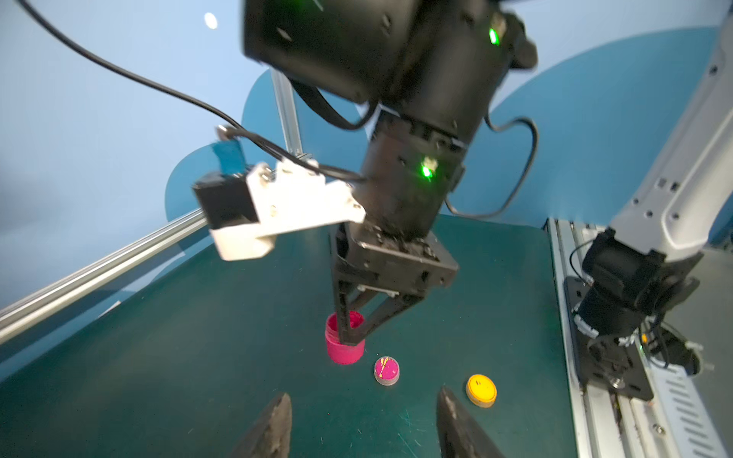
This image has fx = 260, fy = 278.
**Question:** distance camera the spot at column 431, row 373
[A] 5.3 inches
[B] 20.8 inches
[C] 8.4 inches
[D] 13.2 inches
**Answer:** [D]

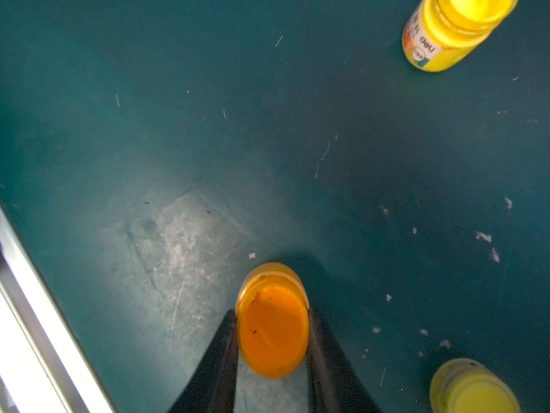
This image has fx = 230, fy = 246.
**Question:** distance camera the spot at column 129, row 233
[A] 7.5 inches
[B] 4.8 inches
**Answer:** [B]

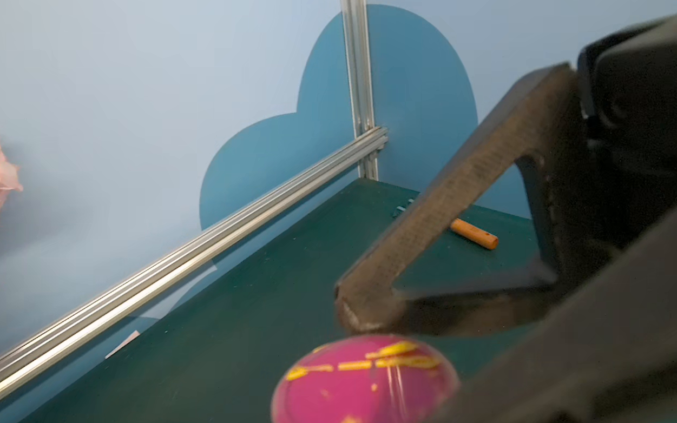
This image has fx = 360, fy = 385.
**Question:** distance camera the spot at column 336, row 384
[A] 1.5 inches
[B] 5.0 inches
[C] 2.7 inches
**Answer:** [C]

